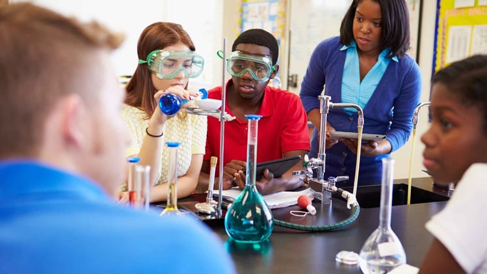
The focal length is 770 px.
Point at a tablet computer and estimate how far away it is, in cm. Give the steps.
Location: (355, 136)
Edge pixels: (329, 134), (386, 138)
Apparent span = sqrt((386 - 329)^2 + (138 - 134)^2) = 57 px
Real span ≈ 20.0 cm
Depth = focal length * real span / apparent span = 770 * 20.0 / 57 = 270.2 cm
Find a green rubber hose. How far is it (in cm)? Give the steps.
Location: (322, 227)
Edge pixels: (274, 224), (356, 219)
Apparent span = sqrt((356 - 274)^2 + (224 - 219)^2) = 82 px
Real span ≈ 25.4 cm
Depth = focal length * real span / apparent span = 770 * 25.4 / 82 = 238.5 cm
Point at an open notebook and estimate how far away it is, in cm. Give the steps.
Location: (270, 198)
Edge pixels: (213, 193), (312, 198)
Apparent span = sqrt((312 - 213)^2 + (198 - 193)^2) = 99 px
Real span ≈ 34.0 cm
Depth = focal length * real span / apparent span = 770 * 34.0 / 99 = 264.4 cm
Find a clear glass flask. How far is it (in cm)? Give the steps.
Location: (250, 200)
Edge pixels: (248, 241), (253, 115)
Apparent span = sqrt((253 - 248)^2 + (241 - 115)^2) = 126 px
Real span ≈ 36.5 cm
Depth = focal length * real span / apparent span = 770 * 36.5 / 126 = 223.1 cm
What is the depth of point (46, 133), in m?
1.449
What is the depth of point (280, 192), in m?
2.724
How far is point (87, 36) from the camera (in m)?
1.491
